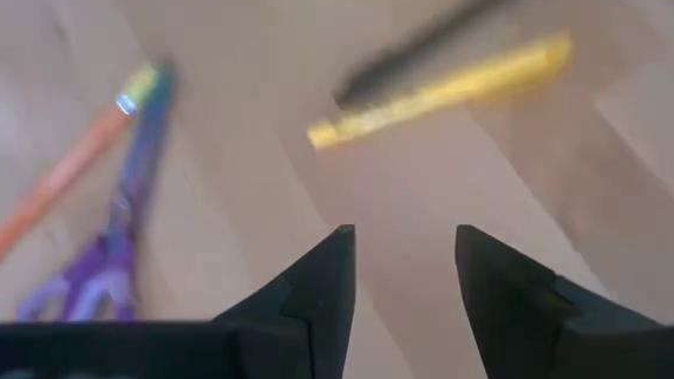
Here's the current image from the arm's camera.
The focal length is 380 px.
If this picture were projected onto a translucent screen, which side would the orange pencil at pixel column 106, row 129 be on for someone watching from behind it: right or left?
right
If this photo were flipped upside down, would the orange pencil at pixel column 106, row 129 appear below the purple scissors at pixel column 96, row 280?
yes
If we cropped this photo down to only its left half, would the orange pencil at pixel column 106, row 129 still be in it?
yes
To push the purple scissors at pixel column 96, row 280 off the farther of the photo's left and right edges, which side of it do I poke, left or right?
left
